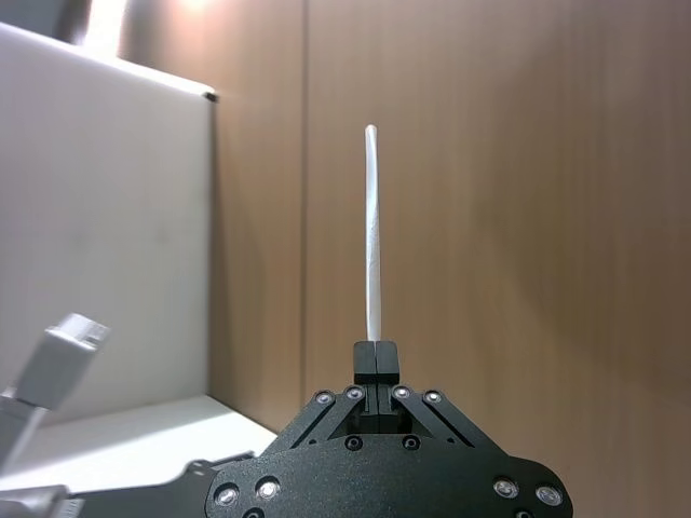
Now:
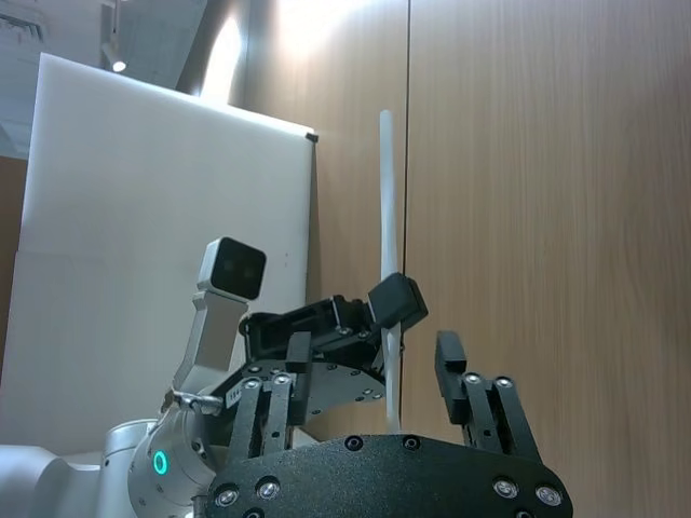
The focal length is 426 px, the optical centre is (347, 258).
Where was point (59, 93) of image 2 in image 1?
out of view
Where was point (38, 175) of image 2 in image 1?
out of view
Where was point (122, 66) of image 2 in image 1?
out of view
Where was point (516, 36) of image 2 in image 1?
out of view
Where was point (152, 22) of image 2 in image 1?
out of view
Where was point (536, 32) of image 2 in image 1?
out of view
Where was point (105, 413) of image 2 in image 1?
out of view
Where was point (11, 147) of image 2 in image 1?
out of view
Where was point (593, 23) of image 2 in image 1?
out of view
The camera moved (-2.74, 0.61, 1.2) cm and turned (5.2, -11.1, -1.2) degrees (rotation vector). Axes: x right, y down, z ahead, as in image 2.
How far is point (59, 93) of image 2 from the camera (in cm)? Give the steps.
In image 1: out of view, so can't triangulate
Depth by eye ≈ 80.5 cm
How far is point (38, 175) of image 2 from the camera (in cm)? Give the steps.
In image 1: out of view, so can't triangulate
Depth by eye ≈ 77.9 cm
